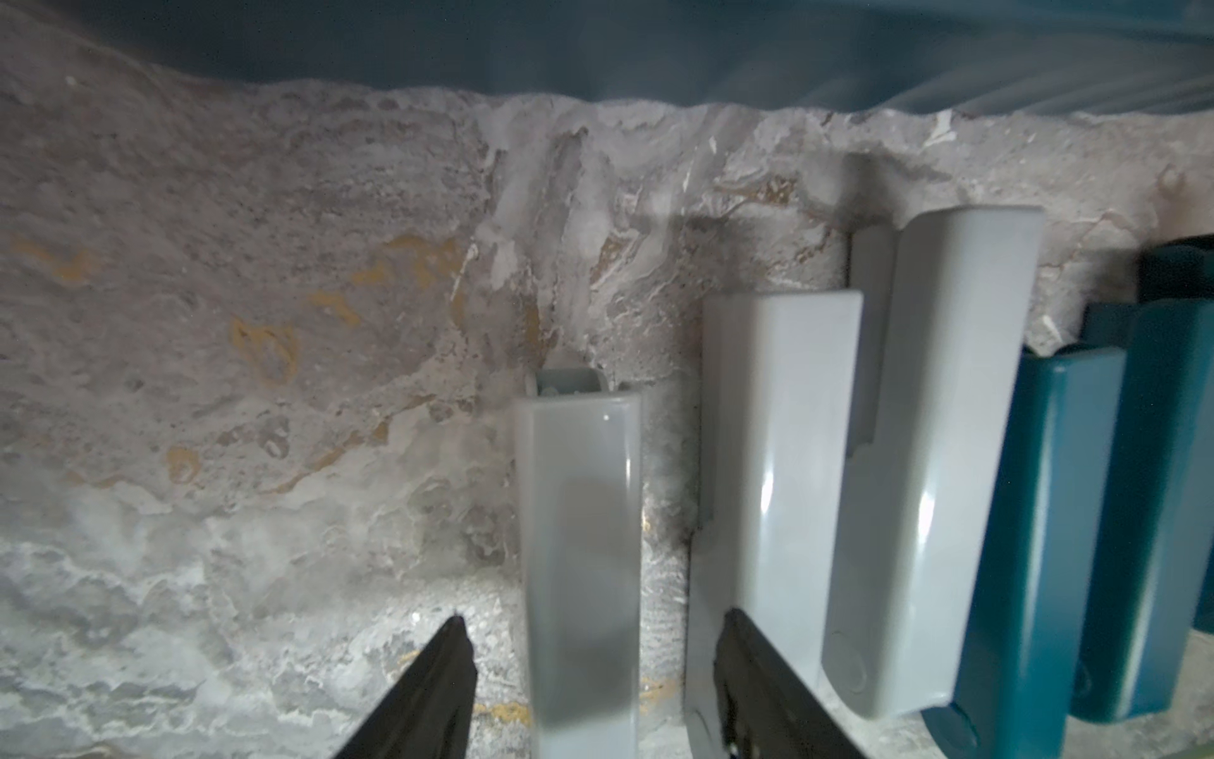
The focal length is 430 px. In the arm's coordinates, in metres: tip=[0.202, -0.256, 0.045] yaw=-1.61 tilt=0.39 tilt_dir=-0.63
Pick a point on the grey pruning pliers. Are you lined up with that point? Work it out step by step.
Grey pruning pliers: at (776, 460)
Where the gripper would land: (598, 625)
Error right in the image ~ 0.042 m
Error up in the image ~ 0.034 m
Image right, in the arm's axes = (cos(yaw), sin(yaw)) = (cos(-1.61), sin(-1.61)) = (-0.039, -0.999)
Image up, in the arm's axes = (-sin(yaw), cos(yaw)) = (0.999, -0.039)
Move = error right * image right + error up * image up = 0.042 * (-0.039, -0.999) + 0.034 * (0.999, -0.039) = (0.032, -0.043) m
Goal = tip + move = (0.202, -0.256) + (0.032, -0.043) = (0.234, -0.299) m
Distance to move = sqrt(0.032**2 + (-0.043)**2) = 0.054 m
Lined up (within 0.02 m)? 0.054 >= 0.02, so no
